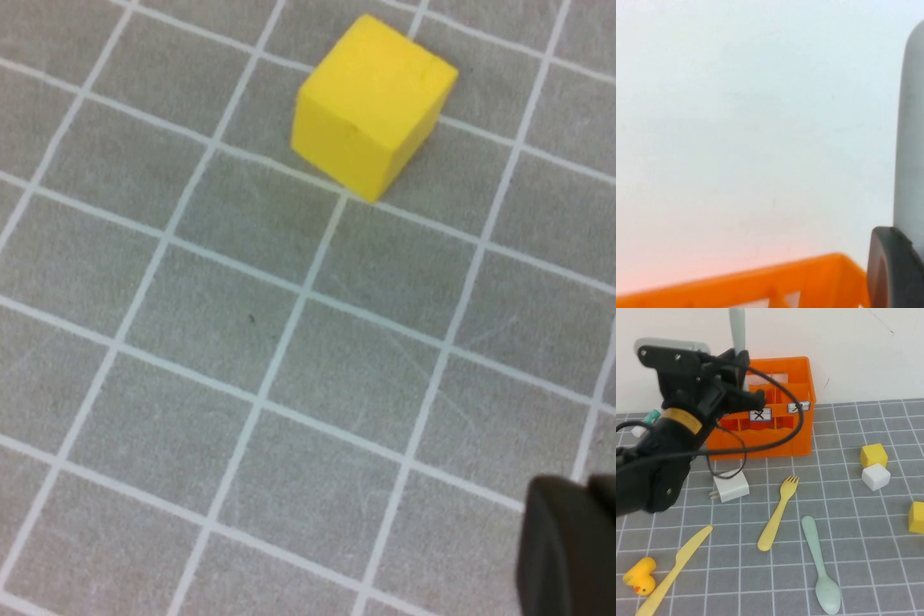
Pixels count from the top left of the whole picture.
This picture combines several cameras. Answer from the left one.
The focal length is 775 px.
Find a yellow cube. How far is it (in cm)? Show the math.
Location: (375, 104)
Opposite edges: (323, 172), (413, 41)
Apparent size = √((413 - 323)² + (172 - 41)²) = 159 px
Real size ≈ 4.9 cm
Distance from the camera = focal length · real size / apparent size = 775 · 4.9 / 159 = 23.9 cm
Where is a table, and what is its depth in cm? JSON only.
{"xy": [121, 386], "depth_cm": 24.0}
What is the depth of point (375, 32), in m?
0.242
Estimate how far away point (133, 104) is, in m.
0.271
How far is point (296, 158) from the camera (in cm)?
26.7
